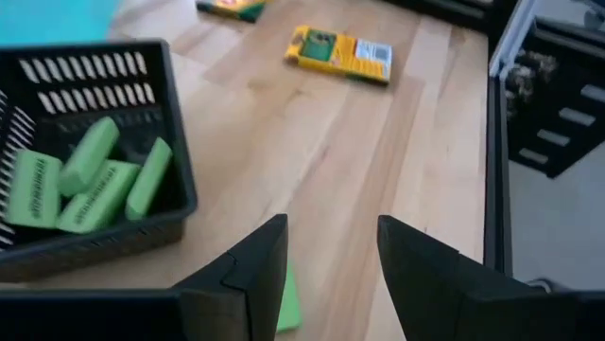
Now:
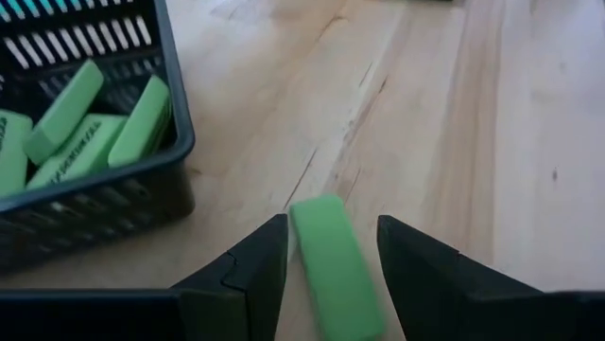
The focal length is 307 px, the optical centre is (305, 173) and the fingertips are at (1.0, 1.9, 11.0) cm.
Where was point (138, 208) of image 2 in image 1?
[140, 243]
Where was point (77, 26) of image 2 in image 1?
[96, 87]
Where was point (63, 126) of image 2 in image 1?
[91, 170]
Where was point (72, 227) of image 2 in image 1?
[92, 252]
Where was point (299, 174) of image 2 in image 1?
[258, 217]
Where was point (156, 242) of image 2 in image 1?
[146, 261]
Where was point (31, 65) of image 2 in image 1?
[57, 112]
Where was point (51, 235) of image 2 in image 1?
[75, 256]
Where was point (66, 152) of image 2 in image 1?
[91, 189]
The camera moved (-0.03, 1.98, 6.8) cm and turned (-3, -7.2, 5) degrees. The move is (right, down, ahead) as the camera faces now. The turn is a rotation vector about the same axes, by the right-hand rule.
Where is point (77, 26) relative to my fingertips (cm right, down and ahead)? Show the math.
Same point in image 1: (96, 87)
Lens distortion: small
With the camera's turn undone = (96, 87) rotated by (3, 7.2, -5) degrees = (139, 92)
Parallax in y = 92 - 26 = 66 px
Pixels from centre = 92 - 173 = -81 px
Depth = (focal length * move down - pixels from centre * move ahead) / parallax = (307 * 1.98 - (-81) * 6.8) / 66 = (607.86 - (-550.8)) / 66 = 1158.66 / 66 = 17.6 cm
Right of the camera ≈ -13.3 cm
Down from the camera ≈ -8.5 cm
From the fingertips = (right, down, depth) - fingertips = (-13.3, -8.5, 17.6) - (1.0, 1.9, 11.0) = (-14.3, -10.4, 6.6) cm
Between the fingers? no
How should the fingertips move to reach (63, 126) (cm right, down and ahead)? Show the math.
Same point in image 1: (91, 170)
Lens distortion: small
With the camera's turn undone = (91, 170) rotated by (3, 7.2, -5) degrees = (144, 170)
Parallax in x = 144 - 63 = 81 px
Pixels from centre = 144 - 305 = -161 px
Depth = (focal length * move right - pixels from centre * move ahead) / parallax = (307 * (-0.03) - (-161) * 6.8) / 81 = (-9.21 - (-1094.8)) / 81 = 1085.59 / 81 = 13.4 cm
Right of the camera = (x - centre x) * depth / focal length = (63 - 305) * 13.4 / 307 = -10.6 cm
Down from the camera = (y - centre y) * depth / focal length = (126 - 173) * 13.4 / 307 = -2.1 cm
From the fingertips = (right, down, depth) - fingertips = (-10.6, -2.1, 13.4) - (1.0, 1.9, 11.0) = (-11.6, -4.0, 2.4) cm
Between the fingers? no
